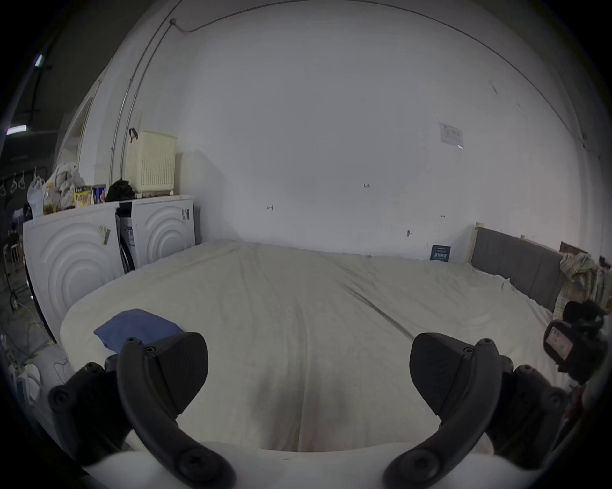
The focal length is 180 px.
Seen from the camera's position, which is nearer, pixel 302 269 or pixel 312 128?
pixel 302 269

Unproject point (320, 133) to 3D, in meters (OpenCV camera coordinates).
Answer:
(0.094, -0.745, 1.063)

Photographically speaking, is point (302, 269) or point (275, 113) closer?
point (302, 269)

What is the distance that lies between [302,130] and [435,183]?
99.9 cm

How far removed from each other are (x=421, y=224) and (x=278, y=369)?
124.6cm

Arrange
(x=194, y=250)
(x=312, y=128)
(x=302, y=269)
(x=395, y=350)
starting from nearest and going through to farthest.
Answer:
(x=395, y=350) < (x=302, y=269) < (x=194, y=250) < (x=312, y=128)

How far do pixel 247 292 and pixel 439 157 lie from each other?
1453 mm

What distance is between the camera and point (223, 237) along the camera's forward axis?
1.341 metres

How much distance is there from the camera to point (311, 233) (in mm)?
1233

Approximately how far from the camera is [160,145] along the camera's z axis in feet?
3.023

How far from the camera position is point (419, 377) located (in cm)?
6.2

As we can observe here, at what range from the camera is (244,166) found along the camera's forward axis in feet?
3.890

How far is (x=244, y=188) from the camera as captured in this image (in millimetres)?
1227

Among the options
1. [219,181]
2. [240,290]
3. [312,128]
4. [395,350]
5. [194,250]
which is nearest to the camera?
[395,350]

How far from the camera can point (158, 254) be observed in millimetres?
864

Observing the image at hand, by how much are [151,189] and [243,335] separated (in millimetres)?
1255

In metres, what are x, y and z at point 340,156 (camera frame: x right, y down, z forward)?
(0.225, -0.583, 1.085)

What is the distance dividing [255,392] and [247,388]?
0.70 inches

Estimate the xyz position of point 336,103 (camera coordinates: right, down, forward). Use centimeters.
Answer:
(20.3, -97.3, 98.8)

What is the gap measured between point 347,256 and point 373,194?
44.2 centimetres

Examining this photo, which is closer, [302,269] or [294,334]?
[294,334]

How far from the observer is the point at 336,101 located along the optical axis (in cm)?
98.4

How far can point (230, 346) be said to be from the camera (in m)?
0.353
